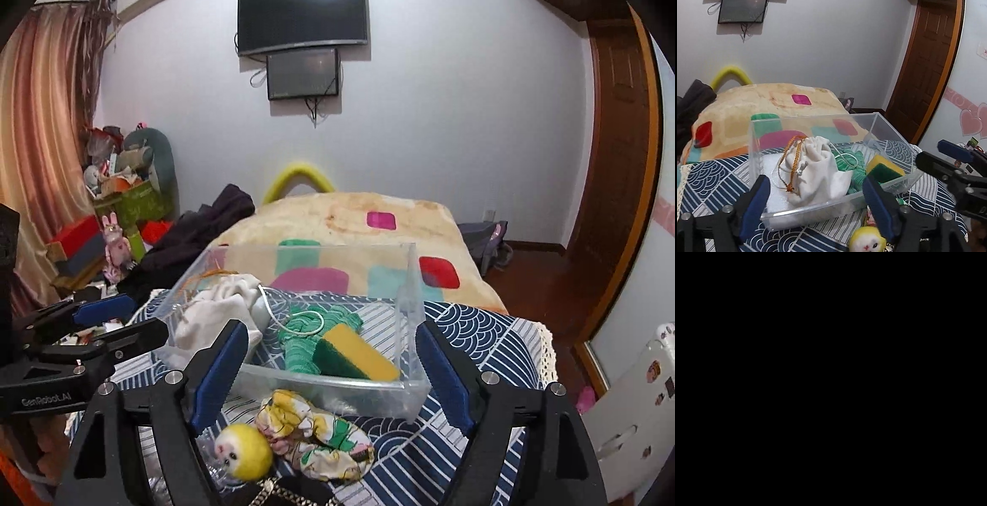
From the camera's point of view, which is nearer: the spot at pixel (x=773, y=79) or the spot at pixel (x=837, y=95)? The spot at pixel (x=773, y=79).
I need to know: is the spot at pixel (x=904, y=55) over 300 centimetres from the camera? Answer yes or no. No.
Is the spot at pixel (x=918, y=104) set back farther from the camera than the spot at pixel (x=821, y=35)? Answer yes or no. Yes.
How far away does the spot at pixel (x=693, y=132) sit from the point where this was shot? 40 centimetres.
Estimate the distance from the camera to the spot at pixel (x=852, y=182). 22 centimetres.
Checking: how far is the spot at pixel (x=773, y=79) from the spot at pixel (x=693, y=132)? 112 centimetres.
